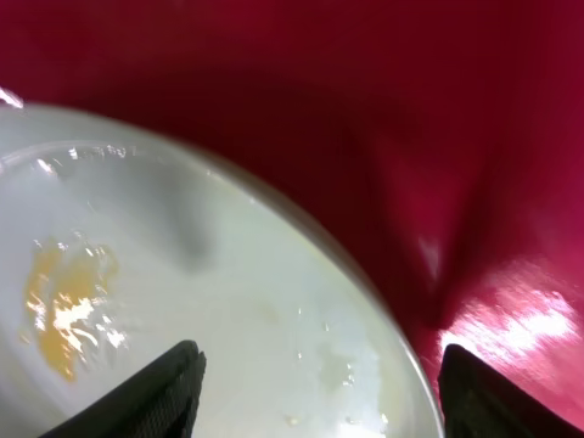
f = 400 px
closer to camera (the spot at pixel 80,335 vs the spot at pixel 512,86): the spot at pixel 512,86
lens-to-spot at pixel 181,394 distance: 86 millimetres
plate position in the image: 175,243
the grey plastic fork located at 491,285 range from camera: can't see any grey plastic fork
